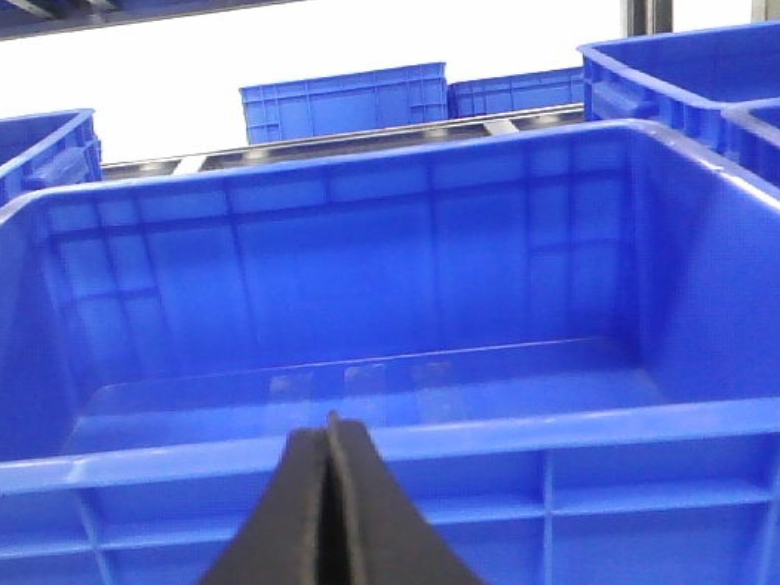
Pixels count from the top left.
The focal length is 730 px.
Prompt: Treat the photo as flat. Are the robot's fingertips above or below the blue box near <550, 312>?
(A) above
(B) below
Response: B

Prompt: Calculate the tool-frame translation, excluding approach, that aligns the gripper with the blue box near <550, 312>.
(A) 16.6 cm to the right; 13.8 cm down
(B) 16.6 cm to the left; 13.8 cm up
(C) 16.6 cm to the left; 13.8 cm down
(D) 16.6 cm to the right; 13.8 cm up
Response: A

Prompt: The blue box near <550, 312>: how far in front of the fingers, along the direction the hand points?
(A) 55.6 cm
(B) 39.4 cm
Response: B

